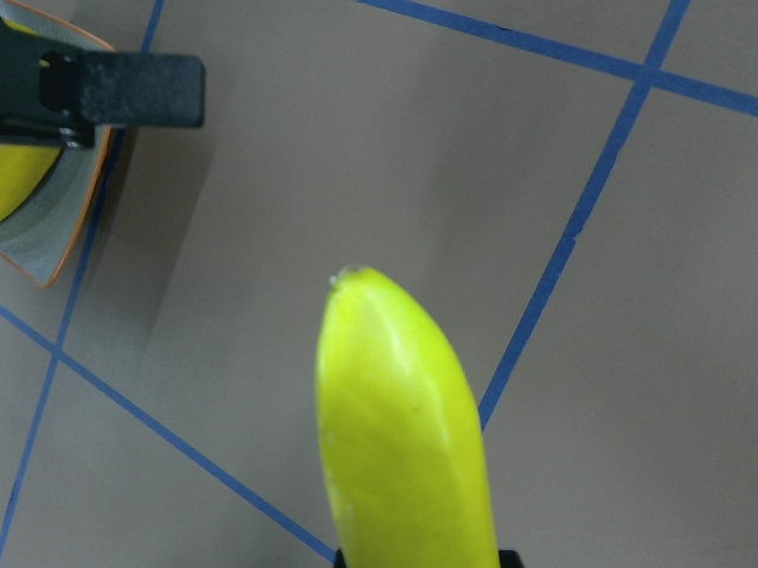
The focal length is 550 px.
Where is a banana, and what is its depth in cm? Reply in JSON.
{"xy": [400, 444], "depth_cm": 13.5}
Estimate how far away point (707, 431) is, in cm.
32.0
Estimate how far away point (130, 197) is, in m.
0.496
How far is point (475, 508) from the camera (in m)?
0.140
